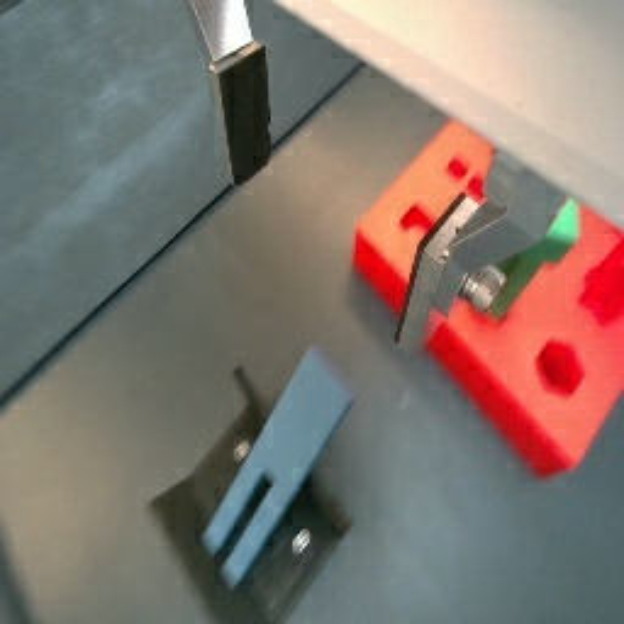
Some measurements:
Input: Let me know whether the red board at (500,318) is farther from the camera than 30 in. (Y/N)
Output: N.
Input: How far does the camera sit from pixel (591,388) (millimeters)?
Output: Roughly 302 mm.
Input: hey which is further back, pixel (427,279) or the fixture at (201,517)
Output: The fixture at (201,517).
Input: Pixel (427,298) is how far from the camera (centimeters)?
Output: Roughly 11.4 cm.
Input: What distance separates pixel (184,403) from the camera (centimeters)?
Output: Roughly 36.2 cm.
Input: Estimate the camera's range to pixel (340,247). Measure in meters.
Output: Roughly 0.413 m.
